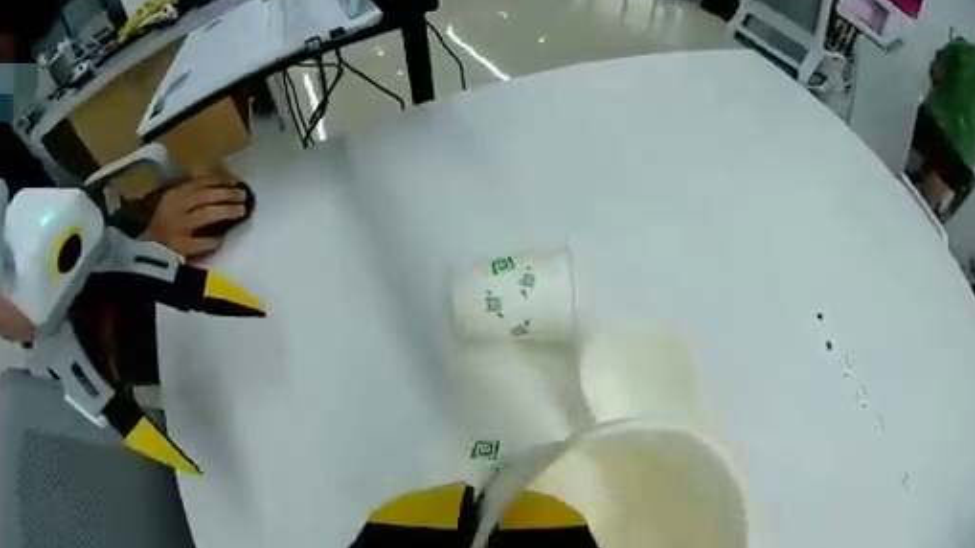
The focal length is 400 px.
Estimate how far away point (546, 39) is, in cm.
207.7
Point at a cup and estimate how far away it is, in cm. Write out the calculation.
Position in the image: (518, 296)
Edge pixels: (453, 295), (573, 295)
Span in pixels = 573 - 453 = 120 px
Physical span ≈ 8.2 cm
Distance from the camera = focal length * physical span / span in pixels = 400 * 8.2 / 120 = 27.3 cm
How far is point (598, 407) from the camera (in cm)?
20.0
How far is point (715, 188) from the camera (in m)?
0.400
